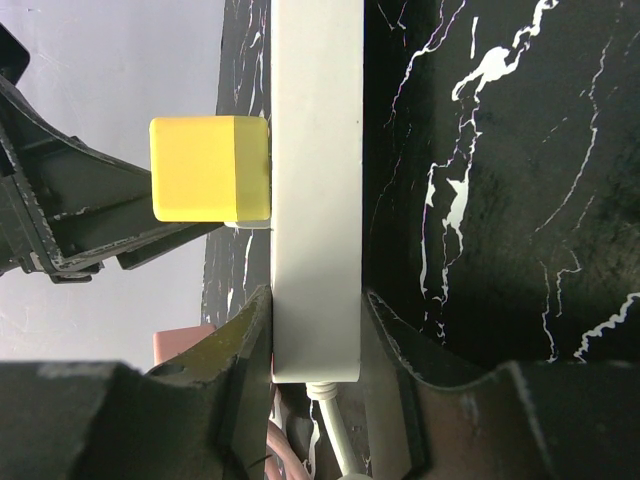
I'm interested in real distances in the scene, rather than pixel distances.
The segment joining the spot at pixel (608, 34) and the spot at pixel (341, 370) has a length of 12 centimetres.
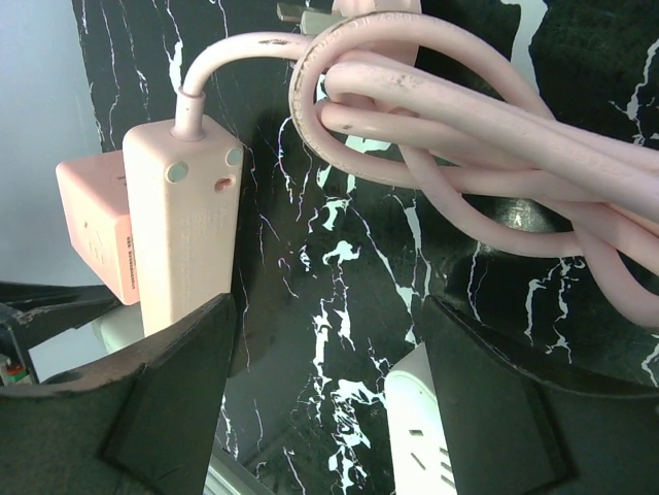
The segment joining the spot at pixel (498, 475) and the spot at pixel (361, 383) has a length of 13 centimetres.
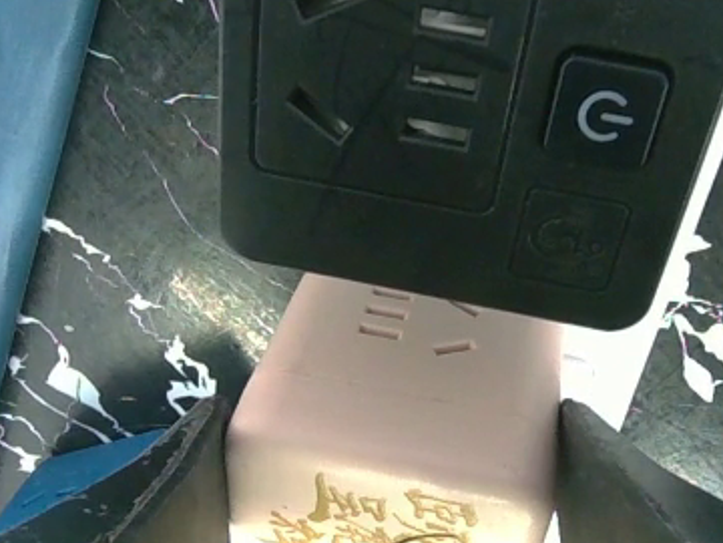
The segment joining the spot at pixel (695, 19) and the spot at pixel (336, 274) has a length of 5 centimetres.
